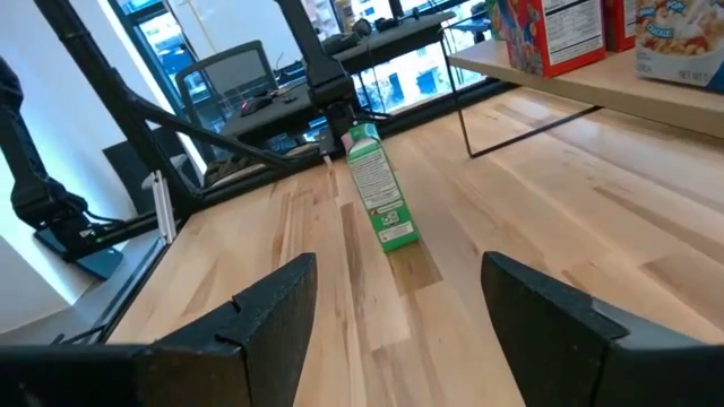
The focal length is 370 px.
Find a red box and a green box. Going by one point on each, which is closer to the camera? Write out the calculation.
Red box: pixel (625, 23), depth: about 24.5 cm
Green box: pixel (376, 181), depth: about 36.2 cm
Comparison: 24.5 < 36.2
Closer to the camera: red box
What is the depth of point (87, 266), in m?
2.870
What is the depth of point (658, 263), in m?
0.272
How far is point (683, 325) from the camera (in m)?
0.228
